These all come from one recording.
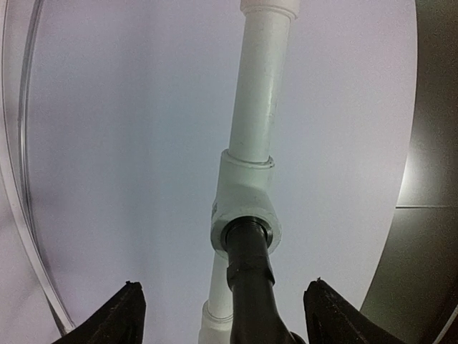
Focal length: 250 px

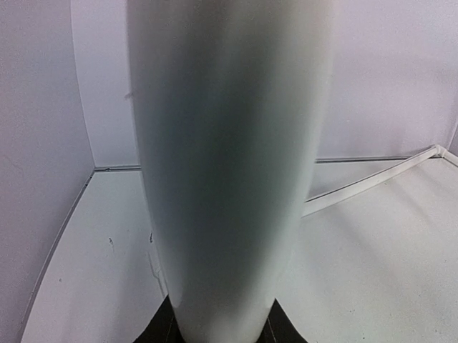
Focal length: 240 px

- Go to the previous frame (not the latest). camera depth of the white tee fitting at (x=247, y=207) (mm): 125
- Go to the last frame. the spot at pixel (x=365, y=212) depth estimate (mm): 385
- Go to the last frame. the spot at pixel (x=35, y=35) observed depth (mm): 256
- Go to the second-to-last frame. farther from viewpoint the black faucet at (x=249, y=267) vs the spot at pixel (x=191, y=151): spot at pixel (x=191, y=151)
